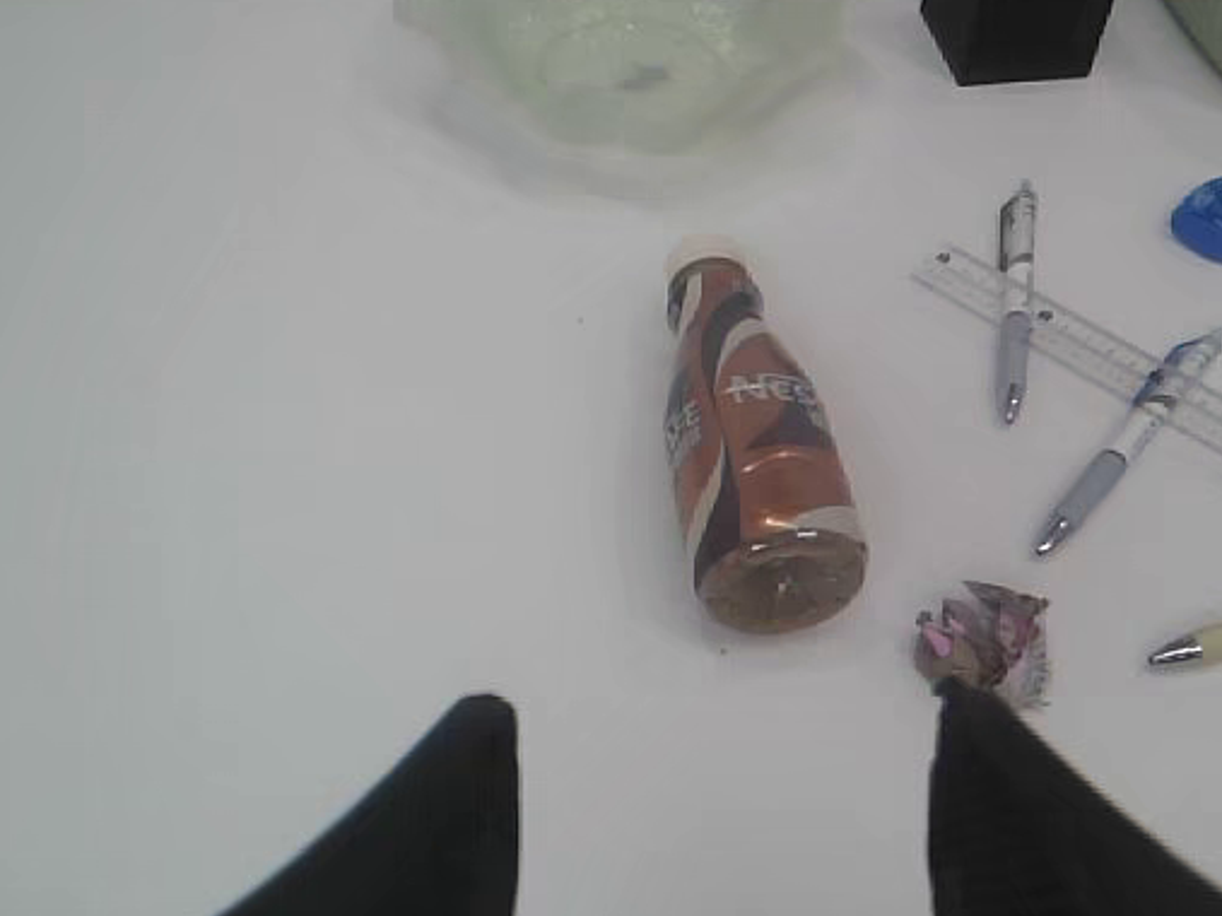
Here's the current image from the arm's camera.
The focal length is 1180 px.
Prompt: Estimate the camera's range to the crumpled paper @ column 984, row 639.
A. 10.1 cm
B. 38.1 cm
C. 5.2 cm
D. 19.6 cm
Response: B

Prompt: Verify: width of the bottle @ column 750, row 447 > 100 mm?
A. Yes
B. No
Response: B

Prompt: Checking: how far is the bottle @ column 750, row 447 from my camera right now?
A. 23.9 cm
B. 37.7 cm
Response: B

